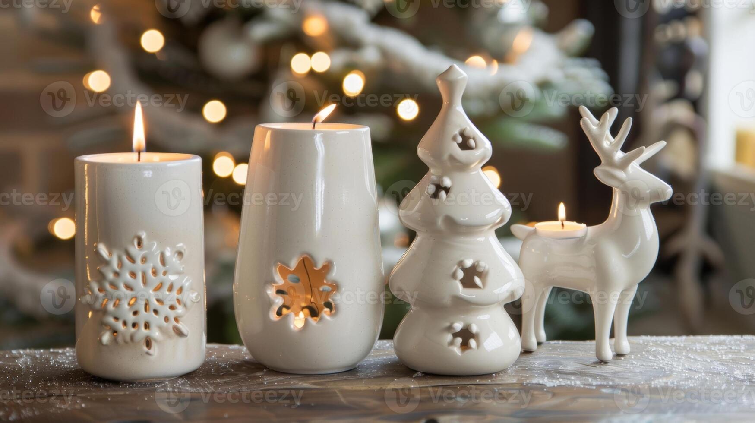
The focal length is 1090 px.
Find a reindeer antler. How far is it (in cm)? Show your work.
Location: (607, 140)
Edges: (581, 105), (630, 164)
Span in the image = √((630 - 581)² + (164 - 105)²) = 77 px
Real span ≈ 4.7 cm
Depth = focal length · real span / span in the image = 1090 · 4.7 / 77 = 66.5 cm
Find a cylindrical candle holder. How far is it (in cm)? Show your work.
Location: (310, 250)
Edges: (308, 372), (310, 125)
Span in the image = √((310 - 308)² + (372 - 125)²) = 247 px
Real span ≈ 15.0 cm
Depth = focal length · real span / span in the image = 1090 · 15.0 / 247 = 66.2 cm
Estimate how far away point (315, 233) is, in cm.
65.6
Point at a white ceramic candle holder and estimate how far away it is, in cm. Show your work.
Location: (597, 244)
Edges: (534, 349), (629, 120)
Span in the image = √((629 - 534)² + (349 - 120)²) = 248 px
Real span ≈ 15.5 cm
Depth = focal length · real span / span in the image = 1090 · 15.5 / 248 = 68.1 cm
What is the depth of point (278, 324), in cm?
65.9
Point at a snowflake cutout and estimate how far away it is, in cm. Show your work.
Location: (142, 292)
Edges: (131, 341), (153, 241)
Span in the image = √((153 - 131)² + (341 - 241)²) = 102 px
Real span ≈ 6.0 cm
Depth = focal length · real span / span in the image = 1090 · 6.0 / 102 = 64.1 cm
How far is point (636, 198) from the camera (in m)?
0.674
